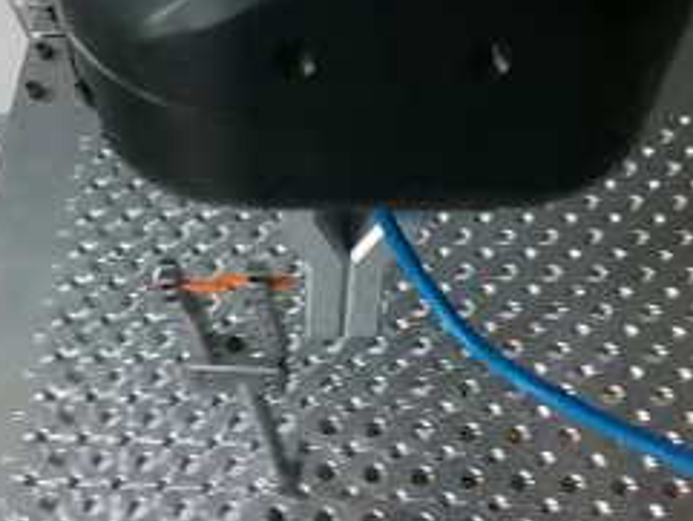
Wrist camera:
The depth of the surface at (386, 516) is 0.363 metres.
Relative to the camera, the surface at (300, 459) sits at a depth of 0.377 metres.
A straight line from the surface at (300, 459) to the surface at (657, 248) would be 0.193 metres long.
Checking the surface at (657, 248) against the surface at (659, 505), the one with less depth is the surface at (659, 505).
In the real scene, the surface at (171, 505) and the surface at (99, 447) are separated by 0.044 metres, point to point.
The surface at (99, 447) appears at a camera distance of 0.383 metres.
